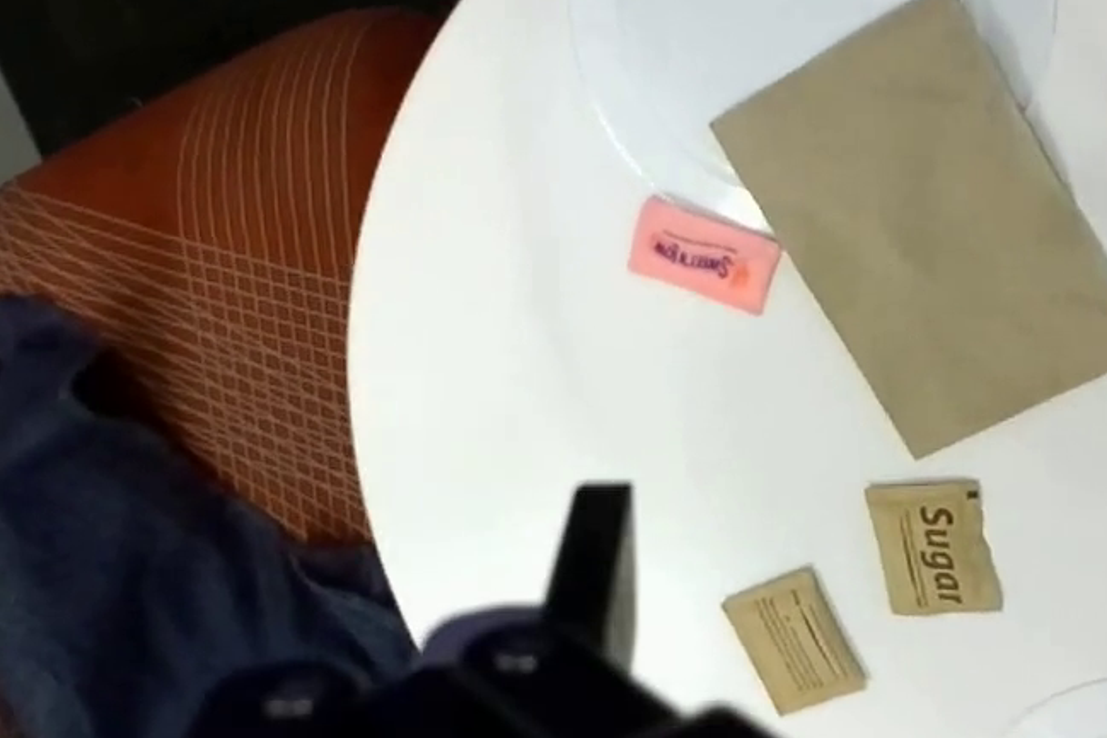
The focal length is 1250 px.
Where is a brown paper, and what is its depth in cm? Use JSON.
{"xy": [886, 150], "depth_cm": 47.4}
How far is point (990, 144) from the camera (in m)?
0.463
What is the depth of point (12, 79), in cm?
139.0
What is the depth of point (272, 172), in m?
0.869
